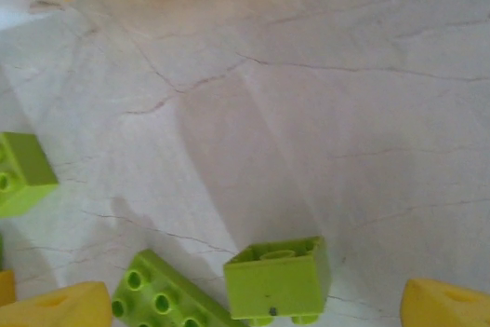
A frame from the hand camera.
Say how far the tool tip is from the long lime brick seen at (183, 323). (in cm) Number only. 6.9
4.8 cm forward along the gripper axis — would that still leave it short of the small lime brick seen at (277, 280)? Answer yes or no. No.
Give the horizontal offset in the image from the fingertips to the small lime brick seen at (277, 280). (in cm) Number only. Count left as positive. -0.8
